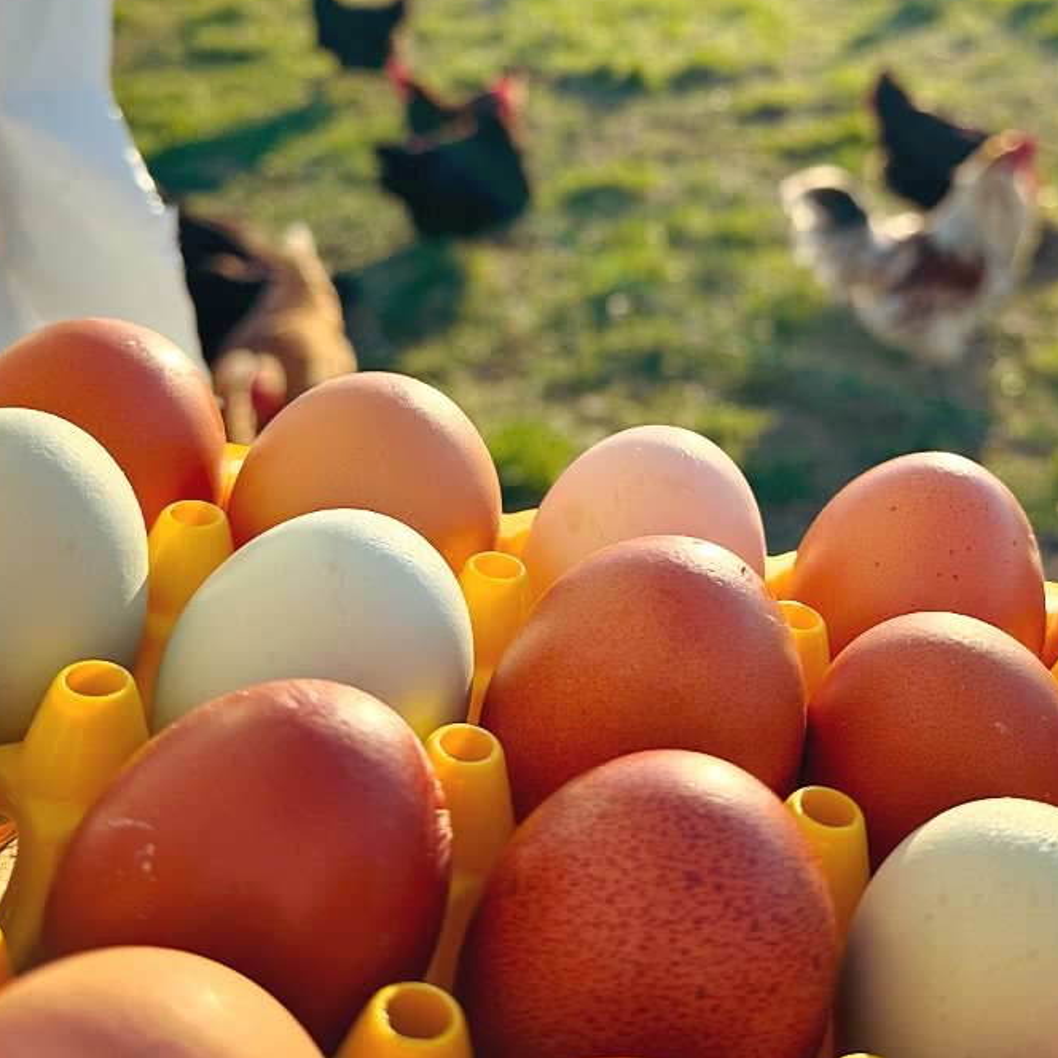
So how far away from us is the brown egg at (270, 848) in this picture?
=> 8.7 inches
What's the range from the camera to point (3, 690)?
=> 10.0 inches
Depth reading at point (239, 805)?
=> 8.8 inches
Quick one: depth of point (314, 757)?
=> 8.8 inches
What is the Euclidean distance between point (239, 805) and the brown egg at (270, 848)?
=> 0.2 inches
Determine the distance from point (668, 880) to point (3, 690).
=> 3.5 inches
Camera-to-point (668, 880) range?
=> 8.6 inches
